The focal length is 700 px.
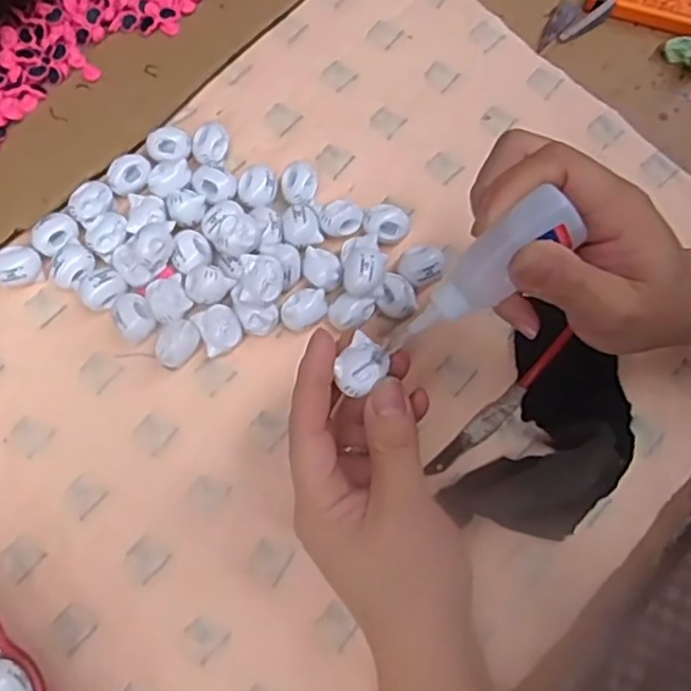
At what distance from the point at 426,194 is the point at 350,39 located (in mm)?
114

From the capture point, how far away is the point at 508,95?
1.393 feet

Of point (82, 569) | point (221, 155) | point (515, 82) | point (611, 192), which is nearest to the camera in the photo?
point (611, 192)

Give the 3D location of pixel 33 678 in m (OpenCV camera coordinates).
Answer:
(-0.125, 0.132, 0.283)

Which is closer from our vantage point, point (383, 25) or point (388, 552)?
point (388, 552)

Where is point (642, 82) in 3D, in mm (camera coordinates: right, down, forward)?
(180, -160, 430)

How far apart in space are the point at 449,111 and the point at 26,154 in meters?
0.248

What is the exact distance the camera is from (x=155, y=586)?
1.134 feet

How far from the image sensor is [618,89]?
428 millimetres

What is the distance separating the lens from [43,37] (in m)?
0.384

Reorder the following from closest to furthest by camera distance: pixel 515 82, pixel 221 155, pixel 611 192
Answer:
pixel 611 192 → pixel 221 155 → pixel 515 82

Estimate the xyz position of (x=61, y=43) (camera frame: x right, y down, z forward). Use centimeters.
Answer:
(-16.4, -17.4, 38.6)

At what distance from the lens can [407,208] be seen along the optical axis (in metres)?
0.402

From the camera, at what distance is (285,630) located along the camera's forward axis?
0.347 metres

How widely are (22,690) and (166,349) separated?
16.0 centimetres

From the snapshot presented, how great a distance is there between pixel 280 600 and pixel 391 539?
0.094m

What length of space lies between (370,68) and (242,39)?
8.0 cm

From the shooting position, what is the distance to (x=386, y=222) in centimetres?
38.0

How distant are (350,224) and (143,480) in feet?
0.568

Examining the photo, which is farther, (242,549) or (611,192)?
(242,549)

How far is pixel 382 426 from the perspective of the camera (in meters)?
0.292

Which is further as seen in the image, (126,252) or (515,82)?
(515,82)

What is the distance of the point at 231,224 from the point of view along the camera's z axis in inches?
13.99
